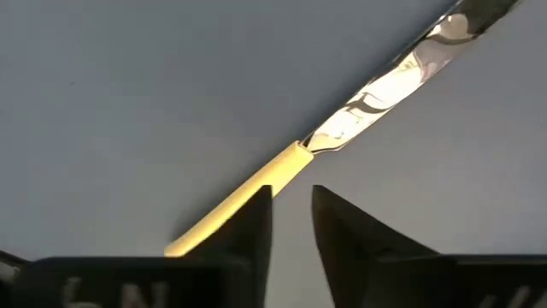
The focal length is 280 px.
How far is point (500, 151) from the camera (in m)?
0.120
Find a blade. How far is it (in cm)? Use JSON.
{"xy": [472, 15], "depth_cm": 9.3}
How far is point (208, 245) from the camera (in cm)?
6.2
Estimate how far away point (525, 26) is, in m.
0.093
